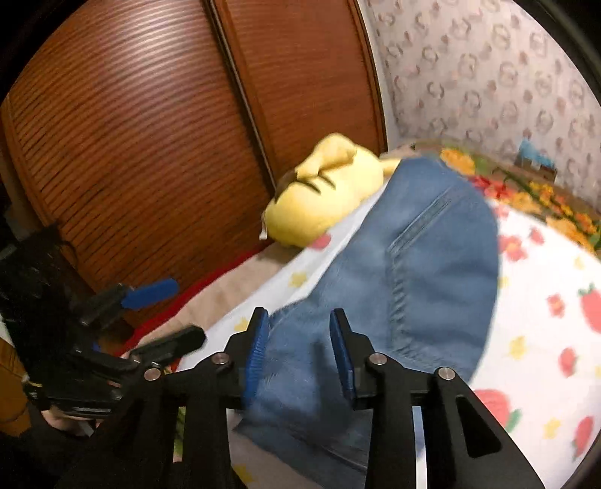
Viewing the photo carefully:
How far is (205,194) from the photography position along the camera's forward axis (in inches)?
21.08

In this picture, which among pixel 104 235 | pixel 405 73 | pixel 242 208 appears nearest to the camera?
pixel 104 235

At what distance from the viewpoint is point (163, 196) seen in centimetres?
46.3

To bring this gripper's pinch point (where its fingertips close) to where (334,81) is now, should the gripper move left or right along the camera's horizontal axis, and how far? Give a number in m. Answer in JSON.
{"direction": "right", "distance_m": 0.117}

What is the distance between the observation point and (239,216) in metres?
0.629

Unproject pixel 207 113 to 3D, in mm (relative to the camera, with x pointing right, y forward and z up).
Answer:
(-217, 446, 335)

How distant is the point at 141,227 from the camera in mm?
448

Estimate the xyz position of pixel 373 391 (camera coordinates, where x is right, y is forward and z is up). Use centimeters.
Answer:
(2.4, 6.3, -4.4)

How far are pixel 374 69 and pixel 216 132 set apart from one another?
73.0 cm

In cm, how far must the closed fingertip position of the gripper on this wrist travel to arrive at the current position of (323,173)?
38.2

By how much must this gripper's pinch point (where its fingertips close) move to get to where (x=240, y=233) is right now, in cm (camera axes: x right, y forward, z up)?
(-16.8, 52.3, 9.9)

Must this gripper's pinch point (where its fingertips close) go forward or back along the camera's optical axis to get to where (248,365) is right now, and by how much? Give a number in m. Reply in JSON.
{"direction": "back", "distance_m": 0.053}

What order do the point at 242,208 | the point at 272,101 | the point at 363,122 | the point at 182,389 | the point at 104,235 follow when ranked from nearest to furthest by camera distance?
the point at 182,389
the point at 104,235
the point at 272,101
the point at 242,208
the point at 363,122

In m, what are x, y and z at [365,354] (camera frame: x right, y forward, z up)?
(0.025, 0.080, -0.038)

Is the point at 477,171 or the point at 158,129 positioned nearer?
the point at 158,129

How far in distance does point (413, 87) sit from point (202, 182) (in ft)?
5.635

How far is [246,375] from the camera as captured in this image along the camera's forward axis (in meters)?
0.071

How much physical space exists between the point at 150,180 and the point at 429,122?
6.083 feet

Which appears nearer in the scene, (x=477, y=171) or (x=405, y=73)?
(x=477, y=171)

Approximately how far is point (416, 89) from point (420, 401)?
1958 mm

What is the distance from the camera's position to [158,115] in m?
0.374

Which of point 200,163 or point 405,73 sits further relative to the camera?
point 405,73

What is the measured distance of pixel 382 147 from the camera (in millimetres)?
925

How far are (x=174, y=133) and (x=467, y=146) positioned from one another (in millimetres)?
1833

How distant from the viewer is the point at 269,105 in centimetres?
50.4

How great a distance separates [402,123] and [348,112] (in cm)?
122.8

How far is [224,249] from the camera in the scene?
63.5cm
